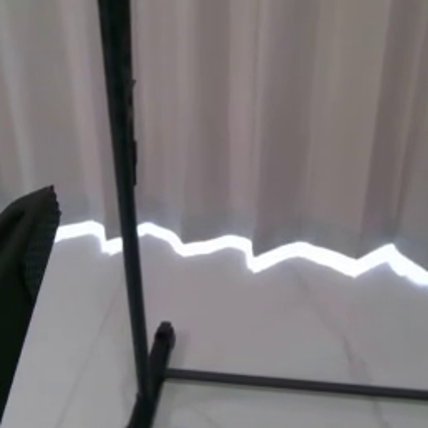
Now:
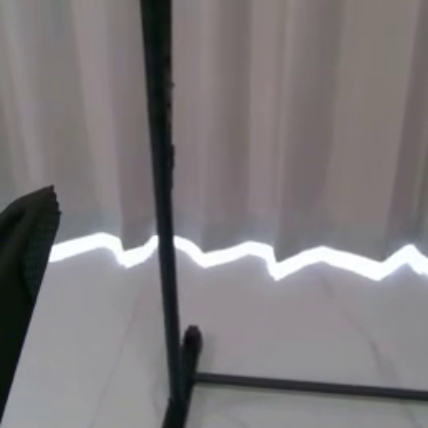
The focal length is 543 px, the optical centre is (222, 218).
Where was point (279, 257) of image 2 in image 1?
[256, 252]
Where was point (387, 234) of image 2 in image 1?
[362, 232]
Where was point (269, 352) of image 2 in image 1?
[242, 349]
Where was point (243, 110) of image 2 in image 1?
[219, 108]
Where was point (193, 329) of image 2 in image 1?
[165, 325]
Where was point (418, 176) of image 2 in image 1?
[395, 175]
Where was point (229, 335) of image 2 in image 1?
[200, 332]
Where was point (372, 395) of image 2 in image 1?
[341, 392]
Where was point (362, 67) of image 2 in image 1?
[337, 65]
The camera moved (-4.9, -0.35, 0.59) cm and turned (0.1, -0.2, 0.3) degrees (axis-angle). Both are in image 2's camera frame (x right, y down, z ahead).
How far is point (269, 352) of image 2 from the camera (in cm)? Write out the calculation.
In image 1: (242, 349)
Lens distortion: small
Corrected for the turn = (242, 349) rotated by (-0.1, 0.2, -0.3) degrees = (245, 350)
Disparity in x = 245 - 269 = -24 px
Pixels from centre = 245 - 222 = 23 px
Depth = (focal length × move right - pixels from centre × move ahead) / disparity = (543 × (-4.9) - 23 × 0.59) / (-24) = (-2660.7 - 13.57) / (-24) = -2674.27 / (-24) = 111.4 cm
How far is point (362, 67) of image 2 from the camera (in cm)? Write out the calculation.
In image 1: (337, 65)
Lens distortion: small
Corrected for the turn = (337, 65) rotated by (-0.1, 0.2, -0.3) degrees = (338, 65)
Disparity in x = 338 - 362 = -24 px
Pixels from centre = 338 - 222 = 116 px
Depth = (focal length × move right - pixels from centre × move ahead) / disparity = (543 × (-4.9) - 116 × 0.59) / (-24) = (-2660.7 - 68.44) / (-24) = -2729.14 / (-24) = 113.7 cm
